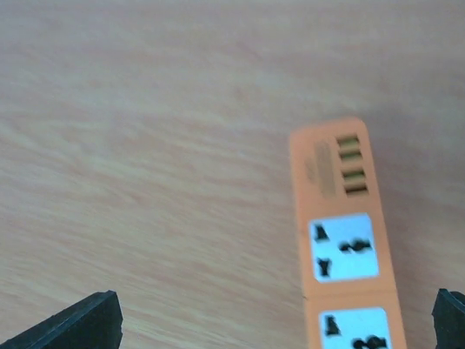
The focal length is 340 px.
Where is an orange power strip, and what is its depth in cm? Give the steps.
Position in the image: (350, 271)
Edge pixels: (301, 267), (390, 258)
Size in pixels = sqrt((390 - 301)**2 + (267 - 258)**2) = 89 px
Real size ~ 4.7 cm
Depth = focal length * real size / size in pixels = 340 * 4.7 / 89 = 18.0 cm
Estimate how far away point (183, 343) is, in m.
0.23
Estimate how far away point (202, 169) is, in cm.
26.6
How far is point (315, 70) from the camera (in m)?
0.27
